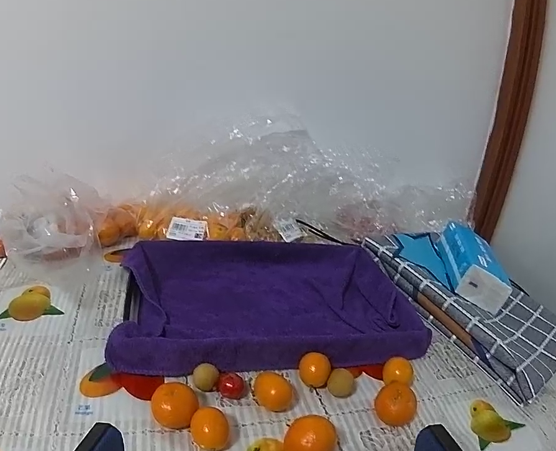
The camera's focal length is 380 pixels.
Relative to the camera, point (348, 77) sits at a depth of 25 in.
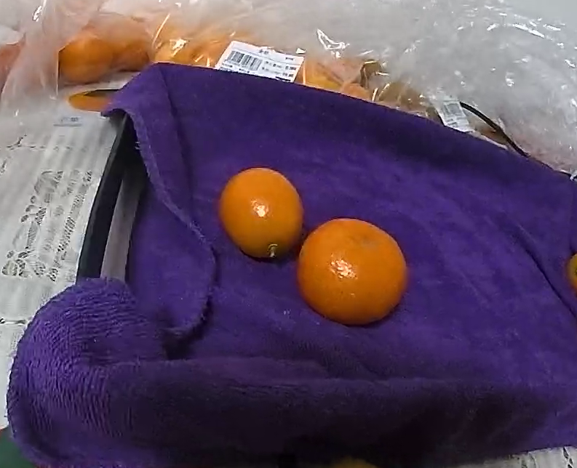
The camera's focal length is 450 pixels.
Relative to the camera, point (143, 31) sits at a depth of 12 in.
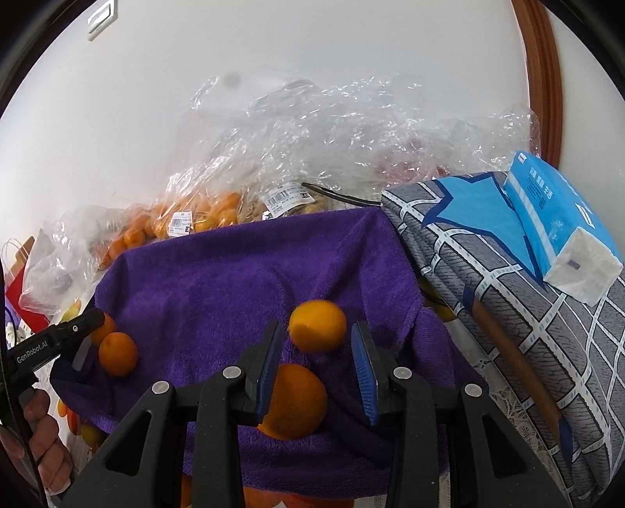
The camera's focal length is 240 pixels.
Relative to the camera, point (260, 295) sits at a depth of 8 in.
